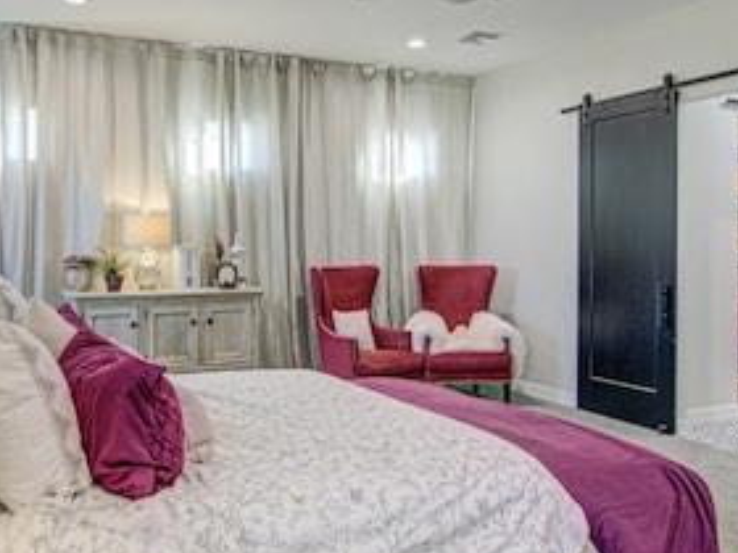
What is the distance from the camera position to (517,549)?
6.43 feet

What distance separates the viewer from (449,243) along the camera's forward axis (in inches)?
257

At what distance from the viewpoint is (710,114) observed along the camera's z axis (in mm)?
5134

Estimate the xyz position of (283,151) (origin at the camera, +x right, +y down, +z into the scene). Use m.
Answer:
(-0.69, -0.99, 5.73)

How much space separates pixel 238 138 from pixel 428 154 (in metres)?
1.74

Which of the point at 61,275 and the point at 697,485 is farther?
the point at 61,275

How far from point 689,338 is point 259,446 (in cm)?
386

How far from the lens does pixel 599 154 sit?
5.34m

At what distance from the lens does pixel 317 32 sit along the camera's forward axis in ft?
16.6

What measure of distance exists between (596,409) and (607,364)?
36 cm

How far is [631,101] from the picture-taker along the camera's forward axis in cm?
506

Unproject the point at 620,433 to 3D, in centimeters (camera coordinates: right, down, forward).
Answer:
(162, 102, 489)

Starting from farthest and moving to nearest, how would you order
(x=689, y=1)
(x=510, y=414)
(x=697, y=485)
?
(x=689, y=1)
(x=510, y=414)
(x=697, y=485)

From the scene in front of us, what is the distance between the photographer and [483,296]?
19.4 ft

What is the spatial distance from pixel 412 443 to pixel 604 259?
3549mm

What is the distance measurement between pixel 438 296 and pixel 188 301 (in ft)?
6.76

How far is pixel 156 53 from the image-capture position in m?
5.25

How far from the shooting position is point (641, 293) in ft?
16.5

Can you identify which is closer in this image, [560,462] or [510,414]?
[560,462]

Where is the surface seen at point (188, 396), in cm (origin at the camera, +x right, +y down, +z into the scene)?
(-54, 36, 216)

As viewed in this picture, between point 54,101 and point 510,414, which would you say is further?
point 54,101

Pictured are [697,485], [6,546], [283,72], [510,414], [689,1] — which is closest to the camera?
[6,546]

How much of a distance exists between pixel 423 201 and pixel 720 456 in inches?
121
